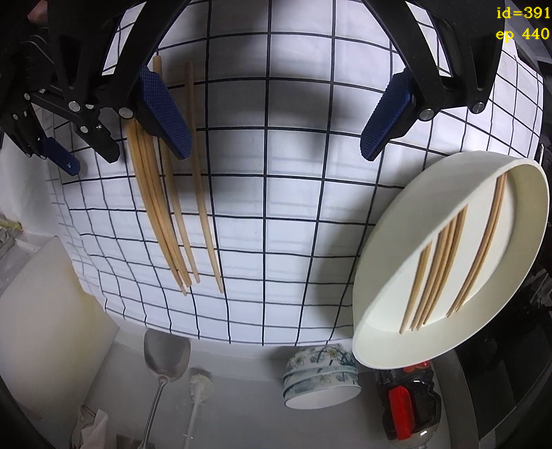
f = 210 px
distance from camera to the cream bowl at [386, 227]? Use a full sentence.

The z-distance from the camera to the cream bowl at [386, 227] is 14.8 cm.

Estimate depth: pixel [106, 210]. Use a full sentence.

From the lens, pixel [106, 210] is about 19.4 cm away.

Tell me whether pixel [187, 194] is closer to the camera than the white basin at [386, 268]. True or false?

False.

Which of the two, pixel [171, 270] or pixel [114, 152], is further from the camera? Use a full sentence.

Of the two, pixel [171, 270] and pixel [114, 152], the farther is pixel [171, 270].

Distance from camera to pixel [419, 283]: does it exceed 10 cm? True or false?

True.

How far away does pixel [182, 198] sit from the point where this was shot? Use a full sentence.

From the viewpoint of this photo, pixel [182, 198] is 18.3 cm away.

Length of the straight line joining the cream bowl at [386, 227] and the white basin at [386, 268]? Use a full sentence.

The distance separating the cream bowl at [386, 227] and the white basin at [386, 268] is roughly 3.9 cm.

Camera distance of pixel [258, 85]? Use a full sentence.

Seen from the camera, pixel [258, 85] lies at a depth of 13.4 cm.

